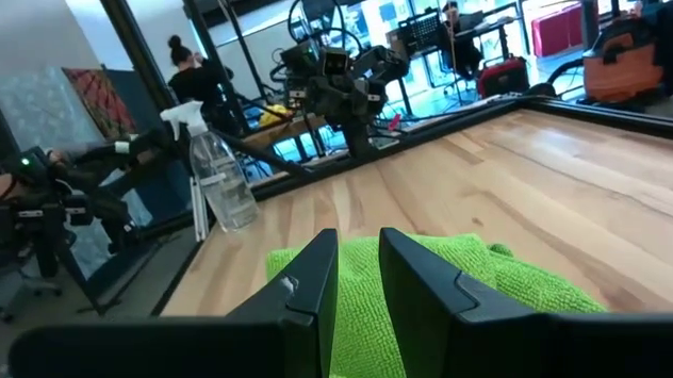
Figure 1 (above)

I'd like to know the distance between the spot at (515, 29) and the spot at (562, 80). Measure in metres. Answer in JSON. {"value_m": 1.40}
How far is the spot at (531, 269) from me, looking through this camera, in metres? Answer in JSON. {"value_m": 0.16}
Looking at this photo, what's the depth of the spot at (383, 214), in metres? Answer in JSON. {"value_m": 0.53}
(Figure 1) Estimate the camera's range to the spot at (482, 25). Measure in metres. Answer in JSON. {"value_m": 4.16}
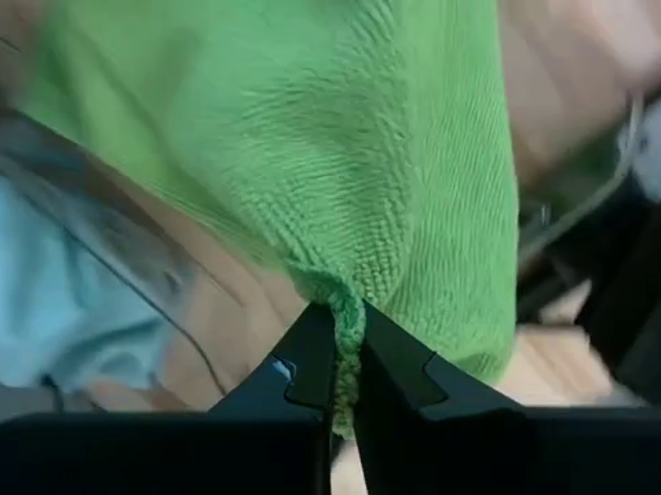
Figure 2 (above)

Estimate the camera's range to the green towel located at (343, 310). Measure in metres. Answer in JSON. {"value_m": 0.10}
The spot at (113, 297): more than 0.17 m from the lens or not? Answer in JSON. {"value": true}
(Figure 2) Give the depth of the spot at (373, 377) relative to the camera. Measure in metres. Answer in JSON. {"value_m": 0.08}
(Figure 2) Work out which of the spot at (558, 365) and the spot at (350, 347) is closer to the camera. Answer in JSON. {"value": "spot at (350, 347)"}
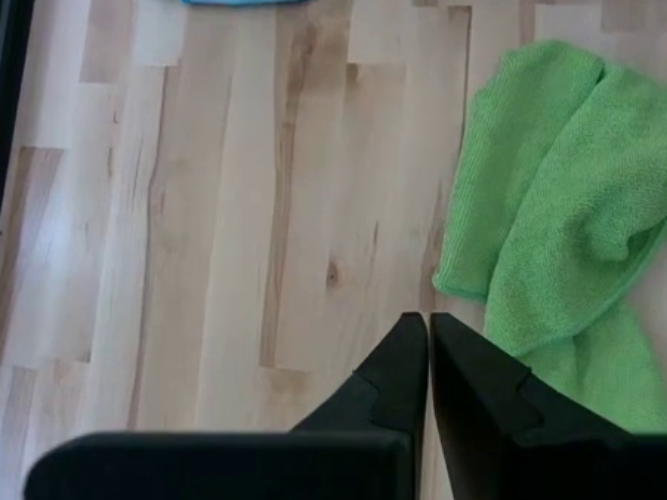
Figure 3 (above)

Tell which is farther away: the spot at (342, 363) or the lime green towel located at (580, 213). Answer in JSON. {"value": "spot at (342, 363)"}
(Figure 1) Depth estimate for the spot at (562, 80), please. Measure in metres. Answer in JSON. {"value_m": 3.16}
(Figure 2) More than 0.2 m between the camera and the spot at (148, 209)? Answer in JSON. {"value": true}
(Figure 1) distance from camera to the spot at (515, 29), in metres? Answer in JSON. {"value_m": 4.19}
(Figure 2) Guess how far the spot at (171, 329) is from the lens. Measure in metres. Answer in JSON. {"value_m": 0.28}
